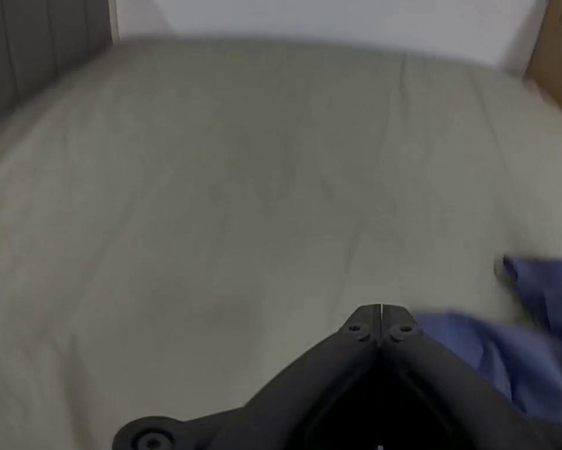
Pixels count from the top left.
Find the depth of the spot at (x=540, y=255). [metres] Tell me briefly.

0.326 m from the camera.

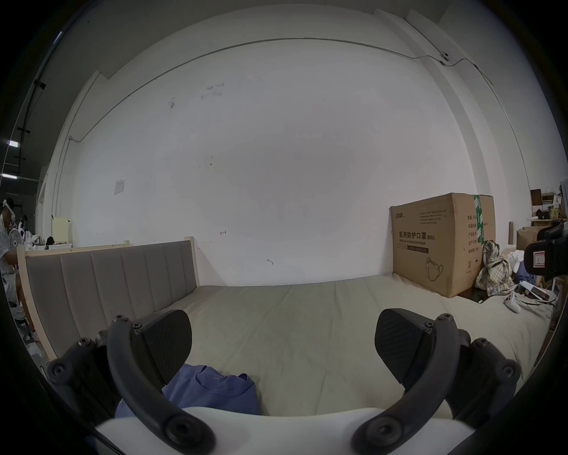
Find the depth of the spot at (x=326, y=260). [metres] Tell me briefly.

1.135 m from the camera.

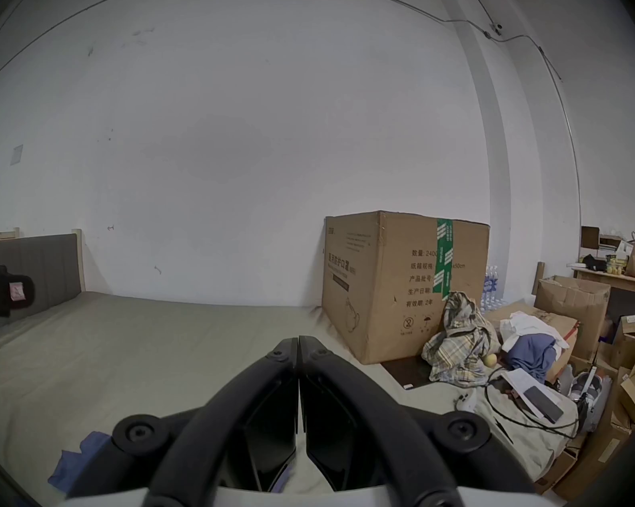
Find the depth of the spot at (x=450, y=103). [metres] Tell me briefly.

1.344 m from the camera.

